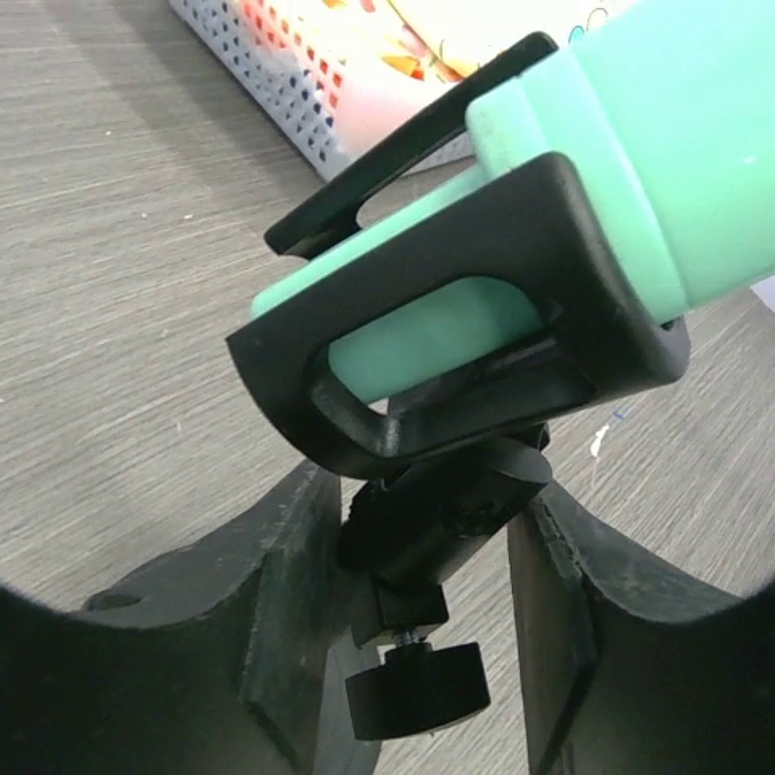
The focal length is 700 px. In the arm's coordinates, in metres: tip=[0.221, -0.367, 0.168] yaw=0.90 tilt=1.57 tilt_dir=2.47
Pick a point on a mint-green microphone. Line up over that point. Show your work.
Mint-green microphone: pixel (759, 121)
Going straight down, the gripper lands at: (243, 675)
Error right in the picture: about -0.013 m (measured in the arm's xy plane; from this camera angle, the point appears right of the landing spot)
Error up in the picture: about -0.022 m (measured in the arm's xy plane; from this camera angle, the point appears above the landing spot)
Picture right, in the arm's axes = (cos(yaw), sin(yaw)) = (cos(0.90), sin(0.90)) = (0.622, 0.783)
Picture up, in the arm's axes = (-sin(yaw), cos(yaw)) = (-0.783, 0.622)
Move = error right * picture right + error up * picture up = -0.013 * (0.622, 0.783) + (-0.022) * (-0.783, 0.622) = (0.009, -0.024) m
Target = tip + move = (0.221, -0.367) + (0.009, -0.024) = (0.230, -0.391) m
Length of the move = sqrt(0.009^2 + (-0.024)^2) = 0.026 m
Lined up to begin with (within 0.02 m)? 0.026 >= 0.02, so no
